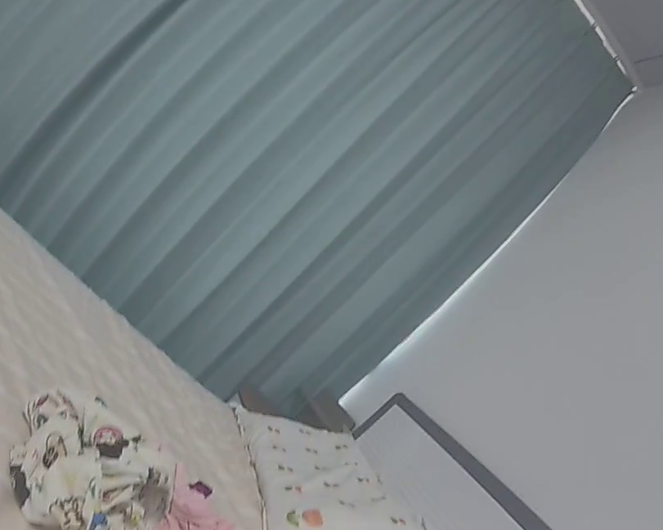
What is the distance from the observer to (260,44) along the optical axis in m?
1.595

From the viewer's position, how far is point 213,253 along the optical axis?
63.18 inches

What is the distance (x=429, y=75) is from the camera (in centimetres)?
179.7

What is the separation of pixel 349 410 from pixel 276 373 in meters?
0.343

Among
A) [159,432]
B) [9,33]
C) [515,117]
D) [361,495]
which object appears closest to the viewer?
[159,432]

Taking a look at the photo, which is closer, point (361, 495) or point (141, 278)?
point (361, 495)

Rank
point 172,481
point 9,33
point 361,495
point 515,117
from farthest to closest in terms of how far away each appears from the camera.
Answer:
point 515,117
point 9,33
point 361,495
point 172,481

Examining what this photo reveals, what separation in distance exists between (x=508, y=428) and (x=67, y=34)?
1.970m

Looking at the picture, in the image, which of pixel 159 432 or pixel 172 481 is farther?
pixel 159 432

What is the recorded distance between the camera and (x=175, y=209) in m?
1.548

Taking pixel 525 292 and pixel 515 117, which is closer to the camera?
pixel 525 292

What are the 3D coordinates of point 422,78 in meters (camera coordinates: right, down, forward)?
(0.389, -0.768, 1.790)

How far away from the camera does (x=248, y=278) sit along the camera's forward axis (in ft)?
5.430

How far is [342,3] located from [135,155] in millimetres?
1017

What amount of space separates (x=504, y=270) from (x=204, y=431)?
52.74 inches

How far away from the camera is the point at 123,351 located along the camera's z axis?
0.962m

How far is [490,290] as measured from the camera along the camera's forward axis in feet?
5.572

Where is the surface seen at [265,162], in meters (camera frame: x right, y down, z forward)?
(-0.238, -0.394, 1.632)

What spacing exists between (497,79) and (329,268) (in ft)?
3.714

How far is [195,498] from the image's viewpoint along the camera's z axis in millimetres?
509

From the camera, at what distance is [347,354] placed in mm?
1824

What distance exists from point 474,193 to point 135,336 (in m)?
1.488

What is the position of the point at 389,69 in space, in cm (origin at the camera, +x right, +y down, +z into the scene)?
(25.3, -78.6, 174.7)
